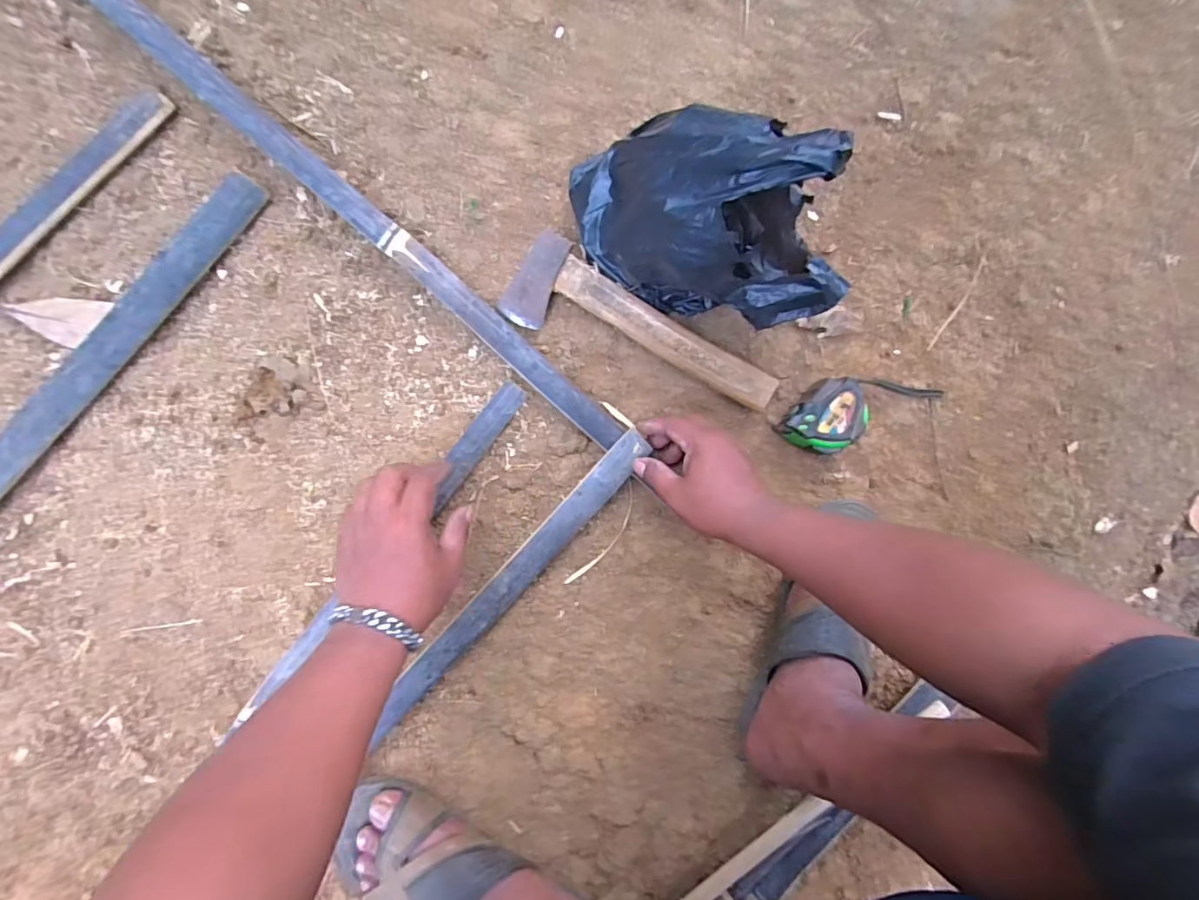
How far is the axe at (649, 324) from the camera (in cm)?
51.4
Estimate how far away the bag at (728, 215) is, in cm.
44.1
